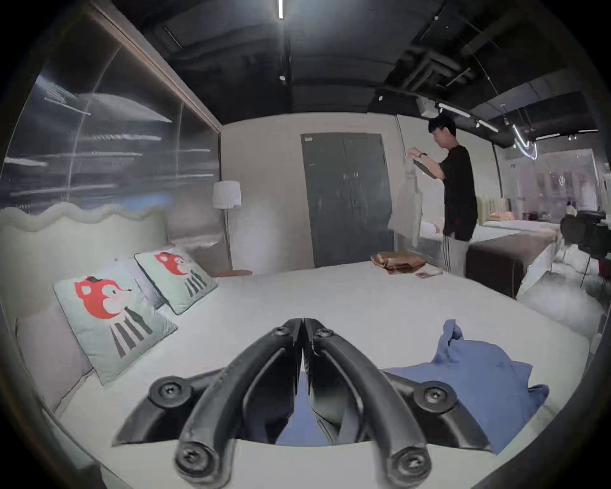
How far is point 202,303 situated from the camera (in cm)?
83.5

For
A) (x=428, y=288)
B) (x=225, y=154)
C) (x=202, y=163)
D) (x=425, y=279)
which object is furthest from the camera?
(x=225, y=154)

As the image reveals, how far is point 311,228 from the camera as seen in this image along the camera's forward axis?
9.437 ft

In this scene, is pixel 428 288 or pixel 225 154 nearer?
pixel 428 288

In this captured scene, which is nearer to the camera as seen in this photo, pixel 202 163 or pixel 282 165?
pixel 202 163

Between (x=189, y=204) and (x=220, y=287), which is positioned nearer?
(x=220, y=287)

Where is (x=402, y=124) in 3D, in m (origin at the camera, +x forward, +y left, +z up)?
(2.671, -1.869, 2.319)

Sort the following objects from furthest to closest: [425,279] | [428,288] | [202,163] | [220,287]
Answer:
[202,163] > [220,287] > [425,279] > [428,288]

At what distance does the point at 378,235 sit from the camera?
2.96m

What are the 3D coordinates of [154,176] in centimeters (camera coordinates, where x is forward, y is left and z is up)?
(113.5, 131.6, 59.1)

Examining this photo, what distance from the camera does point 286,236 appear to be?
2.85 m

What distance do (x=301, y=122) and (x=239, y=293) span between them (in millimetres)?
2903

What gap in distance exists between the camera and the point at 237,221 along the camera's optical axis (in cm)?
276.3

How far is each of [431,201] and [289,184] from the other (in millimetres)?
2695

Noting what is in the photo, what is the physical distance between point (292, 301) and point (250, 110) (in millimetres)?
3310

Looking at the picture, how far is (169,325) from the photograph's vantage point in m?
0.54

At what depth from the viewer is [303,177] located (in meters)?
2.76

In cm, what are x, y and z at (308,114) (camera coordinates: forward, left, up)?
(261.2, -4.9, 225.0)

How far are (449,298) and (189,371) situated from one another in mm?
965

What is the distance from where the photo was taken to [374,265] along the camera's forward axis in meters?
1.19

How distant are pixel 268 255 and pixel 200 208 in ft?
4.20

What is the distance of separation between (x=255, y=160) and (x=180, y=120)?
1400 mm

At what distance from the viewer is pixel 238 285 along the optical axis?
42.24 inches
